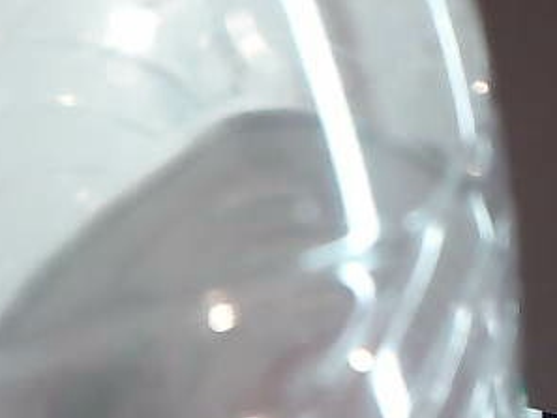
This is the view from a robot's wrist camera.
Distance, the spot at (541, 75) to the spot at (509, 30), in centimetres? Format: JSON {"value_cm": 3.1}
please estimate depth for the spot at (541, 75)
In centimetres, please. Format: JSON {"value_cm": 45.9}
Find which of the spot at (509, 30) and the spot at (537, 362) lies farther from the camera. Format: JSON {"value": "spot at (537, 362)"}
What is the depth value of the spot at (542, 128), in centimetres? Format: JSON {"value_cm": 47.0}
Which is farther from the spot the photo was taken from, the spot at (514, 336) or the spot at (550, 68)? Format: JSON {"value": "spot at (514, 336)"}
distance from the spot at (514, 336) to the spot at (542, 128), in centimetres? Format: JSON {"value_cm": 13.9}
